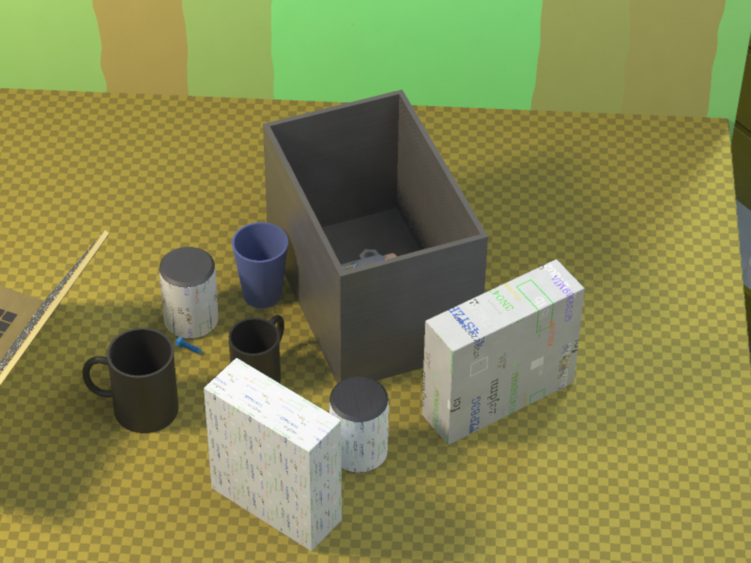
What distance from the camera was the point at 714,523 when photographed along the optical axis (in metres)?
2.682

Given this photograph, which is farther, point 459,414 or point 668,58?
point 668,58

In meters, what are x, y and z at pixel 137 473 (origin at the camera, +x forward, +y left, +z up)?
(2.729, 0.303, -0.245)

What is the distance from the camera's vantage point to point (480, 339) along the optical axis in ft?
8.685

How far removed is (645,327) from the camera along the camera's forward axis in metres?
2.909

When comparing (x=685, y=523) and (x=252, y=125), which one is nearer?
(x=685, y=523)

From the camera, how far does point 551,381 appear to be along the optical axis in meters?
2.806

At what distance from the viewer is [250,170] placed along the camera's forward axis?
10.218 feet

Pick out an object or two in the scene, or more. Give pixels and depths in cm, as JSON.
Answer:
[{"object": "cup", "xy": [261, 263], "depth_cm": 284.6}, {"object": "box", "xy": [274, 453], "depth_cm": 255.8}]

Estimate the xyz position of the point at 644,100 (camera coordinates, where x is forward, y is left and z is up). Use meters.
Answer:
(3.184, -0.400, 0.269)

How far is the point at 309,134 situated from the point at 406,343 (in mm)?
321

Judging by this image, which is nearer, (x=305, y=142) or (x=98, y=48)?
(x=305, y=142)

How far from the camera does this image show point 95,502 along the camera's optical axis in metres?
2.696

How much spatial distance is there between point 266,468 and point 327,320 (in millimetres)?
278

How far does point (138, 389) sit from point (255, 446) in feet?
0.705

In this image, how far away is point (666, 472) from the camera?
273.7 cm

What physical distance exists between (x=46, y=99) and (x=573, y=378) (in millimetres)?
938

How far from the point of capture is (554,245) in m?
3.014
